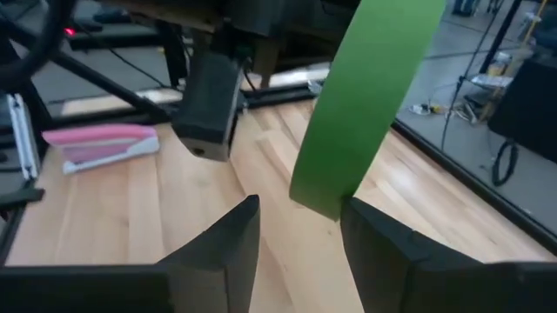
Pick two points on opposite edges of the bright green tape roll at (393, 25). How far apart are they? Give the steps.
Physical size ≈ 2.4 cm
Edges: (326, 81), (395, 113)
Size in pixels = √((395 − 326)² + (113 − 81)²) = 76 px
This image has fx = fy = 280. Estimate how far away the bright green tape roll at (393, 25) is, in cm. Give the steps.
Distance from the camera = focal length × physical size ÷ size in pixels = 280 × 2.4 ÷ 76 = 8.8 cm
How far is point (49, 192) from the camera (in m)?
0.474
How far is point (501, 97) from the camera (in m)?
2.181
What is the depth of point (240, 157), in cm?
56.3
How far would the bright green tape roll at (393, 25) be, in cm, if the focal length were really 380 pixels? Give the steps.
Distance from the camera = focal length × physical size ÷ size in pixels = 380 × 2.4 ÷ 76 = 12.0 cm
